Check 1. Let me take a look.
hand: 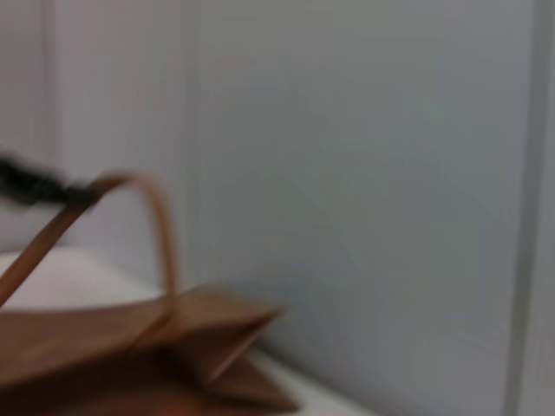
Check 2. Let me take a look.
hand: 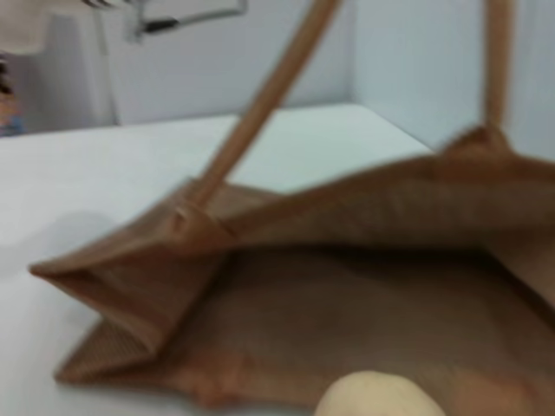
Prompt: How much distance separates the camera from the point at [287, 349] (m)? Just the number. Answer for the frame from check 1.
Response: 0.52

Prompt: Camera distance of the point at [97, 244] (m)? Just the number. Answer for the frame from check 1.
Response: 0.82

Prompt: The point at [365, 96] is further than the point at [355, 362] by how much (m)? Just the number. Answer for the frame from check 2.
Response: 0.57

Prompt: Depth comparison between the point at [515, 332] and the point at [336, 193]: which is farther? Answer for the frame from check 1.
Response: point at [336, 193]

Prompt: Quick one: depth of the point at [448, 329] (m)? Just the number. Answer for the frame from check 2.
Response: 0.40

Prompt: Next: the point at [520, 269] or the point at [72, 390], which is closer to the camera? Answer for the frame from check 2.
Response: point at [72, 390]

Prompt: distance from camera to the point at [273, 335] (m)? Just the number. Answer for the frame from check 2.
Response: 0.40

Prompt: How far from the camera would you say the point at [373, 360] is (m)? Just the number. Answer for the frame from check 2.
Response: 0.37

